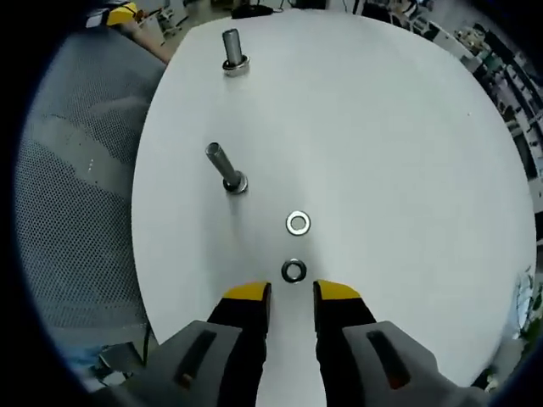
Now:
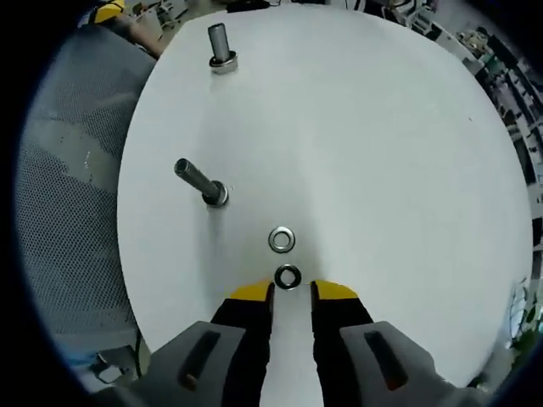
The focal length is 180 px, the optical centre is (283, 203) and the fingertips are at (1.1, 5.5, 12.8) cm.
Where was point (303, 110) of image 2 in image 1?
[311, 109]
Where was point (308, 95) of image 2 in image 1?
[315, 96]
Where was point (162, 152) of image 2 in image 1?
[178, 148]
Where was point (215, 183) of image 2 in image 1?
[236, 172]
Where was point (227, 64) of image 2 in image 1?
[240, 67]
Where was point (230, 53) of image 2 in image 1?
[242, 57]
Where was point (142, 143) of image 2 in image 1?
[158, 140]
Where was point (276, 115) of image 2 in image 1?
[287, 114]
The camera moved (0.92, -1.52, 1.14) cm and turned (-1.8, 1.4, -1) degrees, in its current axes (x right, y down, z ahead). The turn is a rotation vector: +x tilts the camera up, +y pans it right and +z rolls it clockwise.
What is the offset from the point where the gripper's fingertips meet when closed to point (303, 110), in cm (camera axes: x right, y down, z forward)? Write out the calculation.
In image 1: (311, 109)
Lens distortion: too large to triangulate
Depth ≈ 16.0 cm
Right of the camera ≈ 2.0 cm
Down from the camera ≈ -9.2 cm
From the fingertips = (right, down, depth) - fingertips = (2.0, -9.2, 16.0) - (1.1, 5.5, 12.8) = (0.9, -14.7, 3.2) cm
Would the fingertips close on that exact spot? no
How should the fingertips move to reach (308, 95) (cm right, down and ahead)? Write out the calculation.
In image 1: (315, 96)
Lens distortion: too large to triangulate
Depth ≈ 16.5 cm
Right of the camera ≈ 2.7 cm
Down from the camera ≈ -11.5 cm
From the fingertips = (right, down, depth) - fingertips = (2.7, -11.5, 16.5) - (1.1, 5.5, 12.8) = (1.6, -17.0, 3.7) cm
Would the fingertips close on that exact spot? no
